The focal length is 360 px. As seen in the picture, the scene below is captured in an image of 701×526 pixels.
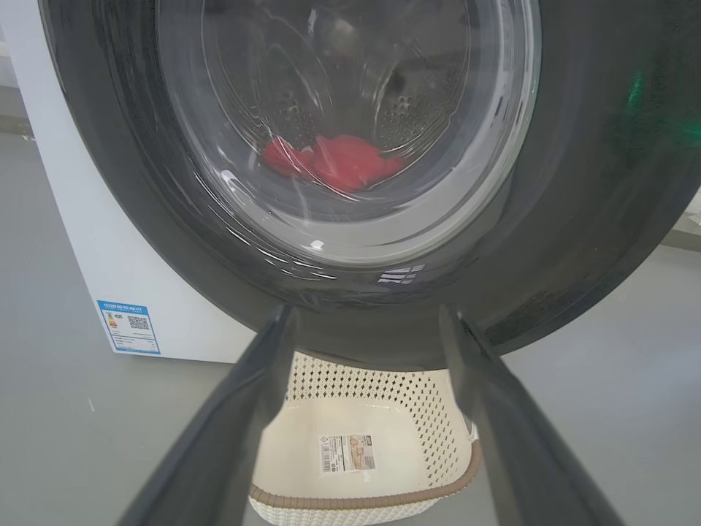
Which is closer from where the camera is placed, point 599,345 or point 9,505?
point 9,505

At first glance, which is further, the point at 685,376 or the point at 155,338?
the point at 685,376

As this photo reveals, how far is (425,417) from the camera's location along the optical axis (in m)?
0.549

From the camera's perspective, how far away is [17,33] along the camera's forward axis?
29.2cm

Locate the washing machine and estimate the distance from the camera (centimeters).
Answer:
(114, 249), 44.3 centimeters

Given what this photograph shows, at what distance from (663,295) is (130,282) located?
127.5 centimetres

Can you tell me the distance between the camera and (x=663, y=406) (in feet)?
2.228

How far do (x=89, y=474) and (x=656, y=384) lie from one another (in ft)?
3.341

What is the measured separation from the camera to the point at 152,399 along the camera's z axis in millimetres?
564

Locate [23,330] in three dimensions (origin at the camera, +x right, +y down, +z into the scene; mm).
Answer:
(-556, 115, 612)

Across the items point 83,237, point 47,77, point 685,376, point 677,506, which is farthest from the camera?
point 685,376

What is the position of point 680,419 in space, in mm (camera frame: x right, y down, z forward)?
(650, 311, 660)

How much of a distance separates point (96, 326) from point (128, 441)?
23.0 centimetres

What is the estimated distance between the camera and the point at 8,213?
31.59 inches

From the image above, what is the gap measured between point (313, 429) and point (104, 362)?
1.178 feet

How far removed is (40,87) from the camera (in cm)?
31.8

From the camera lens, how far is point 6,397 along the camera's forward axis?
0.529 meters

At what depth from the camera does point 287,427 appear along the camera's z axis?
0.557 meters
